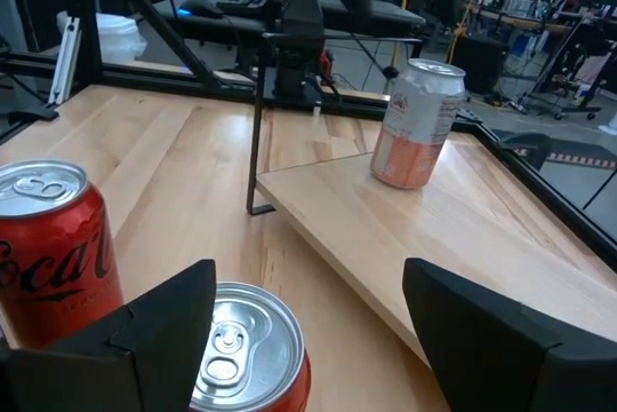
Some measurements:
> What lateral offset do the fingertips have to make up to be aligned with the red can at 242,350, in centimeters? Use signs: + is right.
-2.4
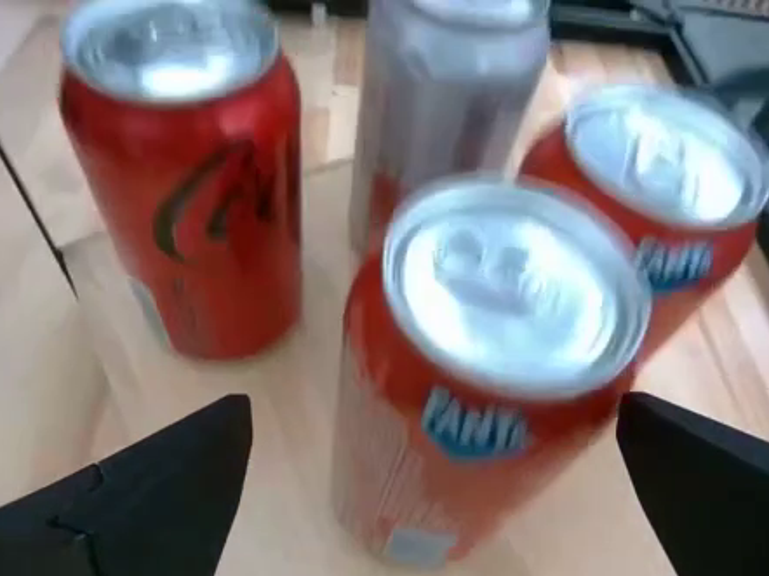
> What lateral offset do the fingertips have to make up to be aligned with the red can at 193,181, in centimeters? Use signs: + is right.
-6.3
